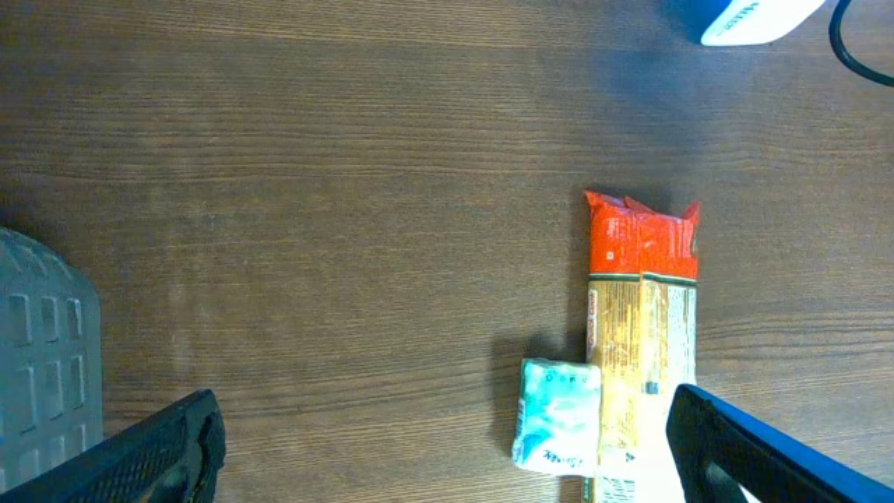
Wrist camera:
<question>Along the direction of approach, how far does the orange pasta pack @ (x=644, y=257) lie ahead of the tips? A rough figure will do.</question>
<answer>0.23 m</answer>
<question>Is the orange pasta pack left or right of the gripper, and by how much? A rough figure will do.</question>
<answer>0.14 m right</answer>
